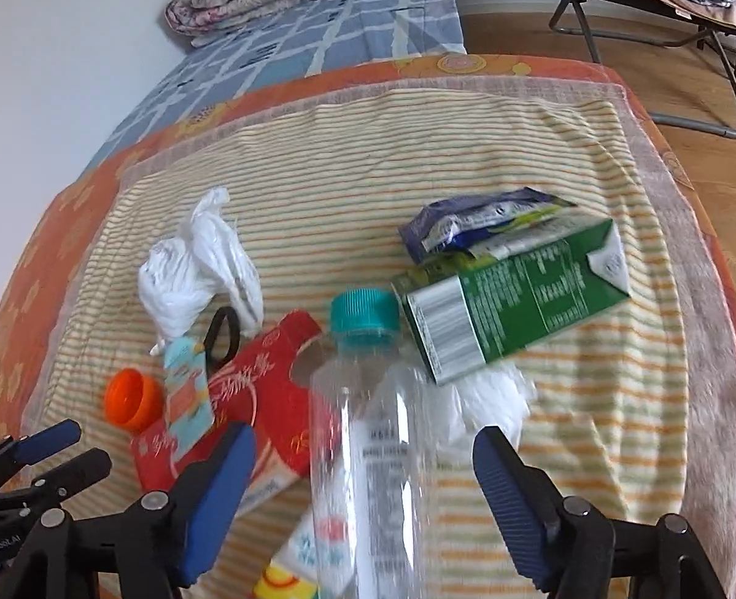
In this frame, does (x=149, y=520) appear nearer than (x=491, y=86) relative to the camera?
Yes

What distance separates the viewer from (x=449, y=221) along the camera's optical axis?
206 millimetres

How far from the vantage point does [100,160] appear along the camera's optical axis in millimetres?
742

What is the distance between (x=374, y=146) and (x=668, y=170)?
0.887 ft

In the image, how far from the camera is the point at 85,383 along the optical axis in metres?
0.277

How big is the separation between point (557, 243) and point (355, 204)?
0.556 feet

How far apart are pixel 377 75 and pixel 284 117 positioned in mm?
139

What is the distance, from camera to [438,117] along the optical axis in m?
0.319

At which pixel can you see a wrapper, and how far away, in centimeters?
(478, 219), 20.0 centimeters

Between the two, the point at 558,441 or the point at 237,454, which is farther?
the point at 558,441

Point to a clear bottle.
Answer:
(368, 481)

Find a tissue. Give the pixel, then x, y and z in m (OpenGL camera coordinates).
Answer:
[490,397], at (0.055, -0.043, -0.159)

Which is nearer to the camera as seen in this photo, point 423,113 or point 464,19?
point 423,113

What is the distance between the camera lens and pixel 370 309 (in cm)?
16.3

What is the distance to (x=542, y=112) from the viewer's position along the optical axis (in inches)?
11.47

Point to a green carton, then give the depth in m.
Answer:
(514,303), 0.155 m

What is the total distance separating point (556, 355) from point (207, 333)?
0.752 feet

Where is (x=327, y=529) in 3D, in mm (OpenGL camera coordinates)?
(-20, -113, -161)

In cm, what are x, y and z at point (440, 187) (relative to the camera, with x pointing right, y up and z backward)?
(5.4, 8.4, -27.3)

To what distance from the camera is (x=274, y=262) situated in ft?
0.908

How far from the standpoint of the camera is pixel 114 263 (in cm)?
34.8
